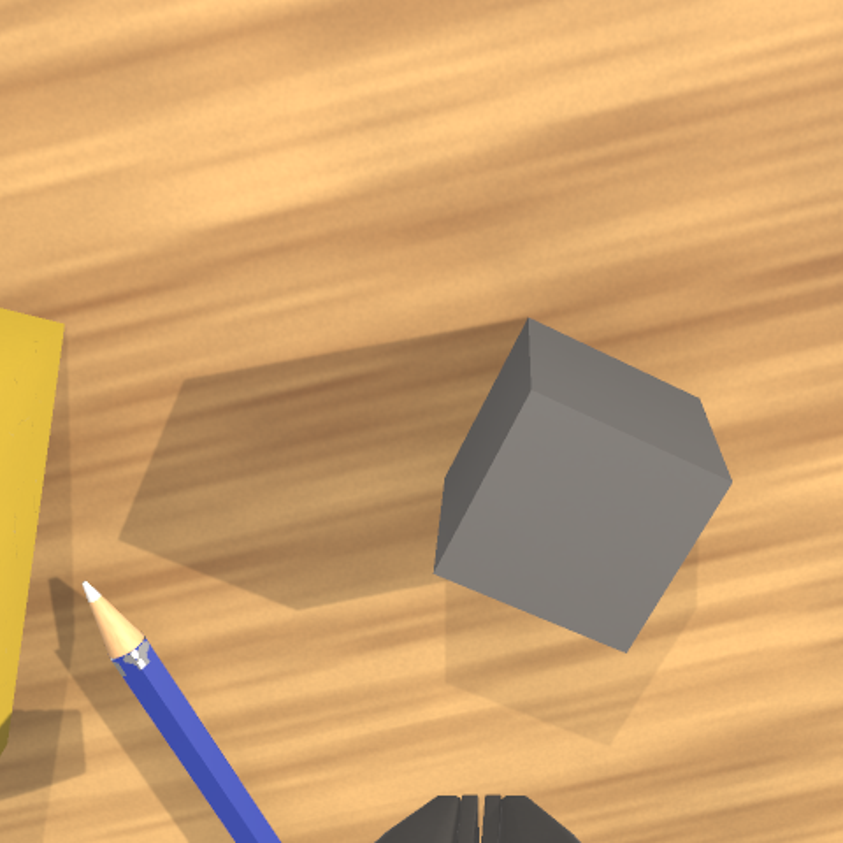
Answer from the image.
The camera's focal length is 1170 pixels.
is the gripper right of the surface at (x=67, y=27)
Yep.
wrist view, fingers at the block at (x=578, y=489), up or down?
up
distance from fingertips to the surface at (x=583, y=733) (inches)? A rough figure will do.
2
Does the hand's line of travel pass the surface at (x=48, y=589) at a distance of 1in or less?
Nope.
wrist camera vertical offset from the gripper axis to the surface at (x=67, y=27)
Use inches. A rough figure will do.
up 4
